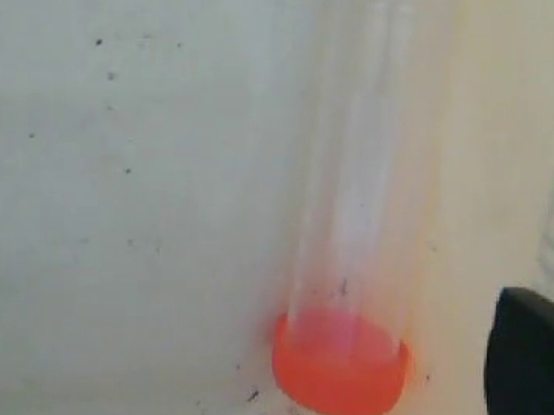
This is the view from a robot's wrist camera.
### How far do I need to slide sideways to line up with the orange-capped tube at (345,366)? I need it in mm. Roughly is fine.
right by 33 mm

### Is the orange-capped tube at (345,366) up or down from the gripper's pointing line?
down

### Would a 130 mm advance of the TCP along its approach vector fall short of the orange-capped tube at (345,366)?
no

